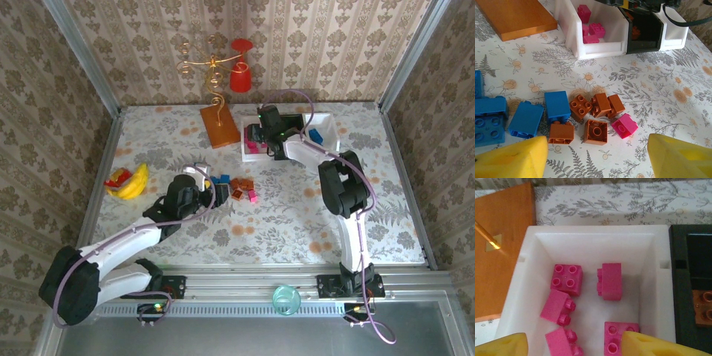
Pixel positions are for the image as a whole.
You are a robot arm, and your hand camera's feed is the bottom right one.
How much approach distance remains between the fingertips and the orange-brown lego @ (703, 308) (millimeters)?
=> 56 millimeters more.
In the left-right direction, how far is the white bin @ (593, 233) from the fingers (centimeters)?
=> It's 1.7 centimeters right.
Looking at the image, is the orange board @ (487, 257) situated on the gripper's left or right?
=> I'm going with left.
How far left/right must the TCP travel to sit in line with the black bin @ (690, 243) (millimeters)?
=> Looks like 91 millimeters right.
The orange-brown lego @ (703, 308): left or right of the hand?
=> Looks like right.
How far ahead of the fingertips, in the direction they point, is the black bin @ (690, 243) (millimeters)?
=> Approximately 60 millimeters.
